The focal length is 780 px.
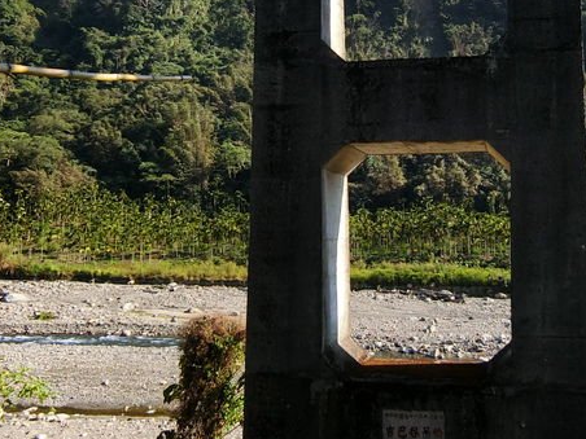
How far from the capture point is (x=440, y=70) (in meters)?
4.61

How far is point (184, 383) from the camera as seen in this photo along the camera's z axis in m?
5.60

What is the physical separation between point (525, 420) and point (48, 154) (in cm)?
4869

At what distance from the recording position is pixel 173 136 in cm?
5540

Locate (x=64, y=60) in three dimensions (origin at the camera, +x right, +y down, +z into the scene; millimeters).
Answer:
(-20797, -14821, 75198)

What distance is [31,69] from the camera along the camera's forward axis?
3.13 meters

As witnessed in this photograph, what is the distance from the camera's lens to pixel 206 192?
2053 inches

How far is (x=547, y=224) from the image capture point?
170 inches

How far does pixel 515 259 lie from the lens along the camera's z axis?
176 inches

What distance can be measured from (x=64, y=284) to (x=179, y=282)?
4.59m

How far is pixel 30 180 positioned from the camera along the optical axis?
48.0 metres

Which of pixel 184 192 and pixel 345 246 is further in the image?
pixel 184 192

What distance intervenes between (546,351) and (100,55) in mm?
73808

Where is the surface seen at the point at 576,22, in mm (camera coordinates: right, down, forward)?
(1654, -1154, 4358)

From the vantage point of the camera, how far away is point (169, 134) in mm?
56067

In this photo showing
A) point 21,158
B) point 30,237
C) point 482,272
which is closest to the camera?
point 482,272

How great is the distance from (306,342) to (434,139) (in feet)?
4.74

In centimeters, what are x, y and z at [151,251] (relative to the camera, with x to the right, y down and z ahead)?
(-684, 154, 4007)

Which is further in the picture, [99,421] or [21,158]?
[21,158]

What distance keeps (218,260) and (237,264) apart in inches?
64.7

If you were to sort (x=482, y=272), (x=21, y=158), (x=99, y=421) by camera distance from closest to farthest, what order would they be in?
1. (x=99, y=421)
2. (x=482, y=272)
3. (x=21, y=158)

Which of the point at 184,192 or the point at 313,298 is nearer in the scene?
the point at 313,298

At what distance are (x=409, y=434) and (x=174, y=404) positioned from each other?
37.0 ft
